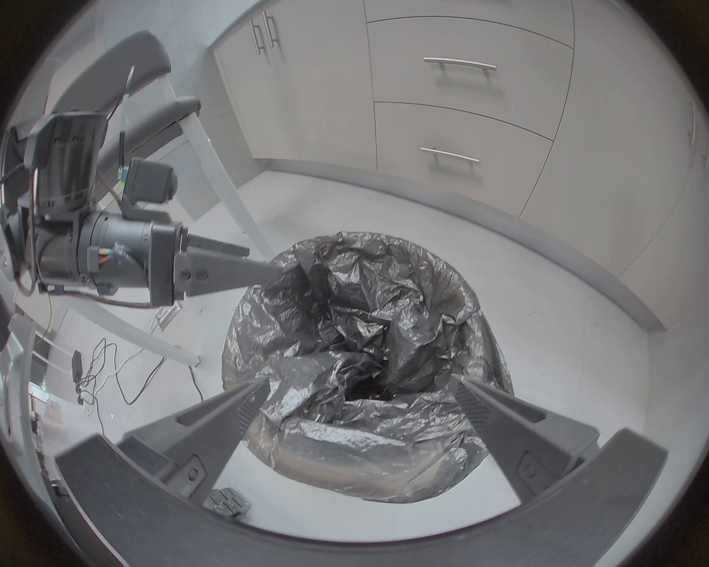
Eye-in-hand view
Which one is more in the foreground, the point at 350,178 or the point at 294,353?
Answer:
the point at 294,353
the depth at the point at 299,117?
Answer:
about 55.3 cm
Which sits in front relative to the camera, the point at 338,114 or the point at 379,198?
Answer:
the point at 338,114
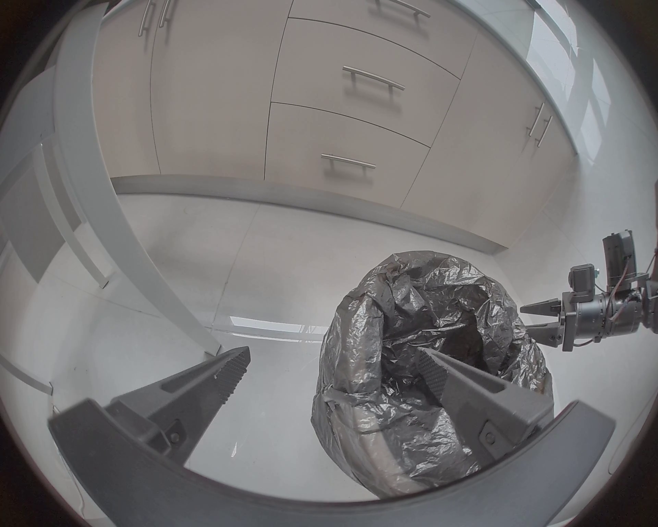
Which one is more in the foreground, the point at 366,162 or the point at 359,349?
Answer:
the point at 359,349
the depth at the point at 255,356?
Answer:
about 28.7 cm
Which sits in front relative to the camera, the point at 281,313 or the point at 382,149?
Answer:
the point at 281,313
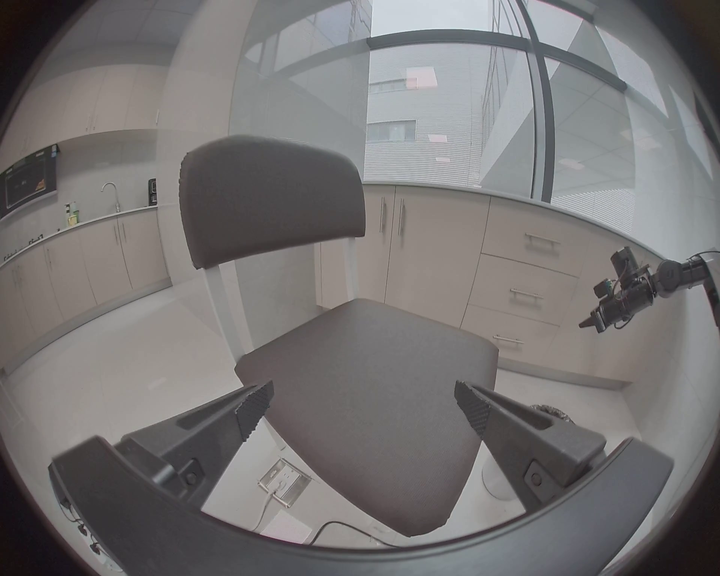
Which one is more in the foreground, the point at 208,159 or the point at 336,144?
Answer:
the point at 208,159
the depth at the point at 439,146?
Answer:
about 99.8 cm
Which sits in front relative to the camera, the point at 391,364 or the point at 238,291?
Answer:
the point at 391,364
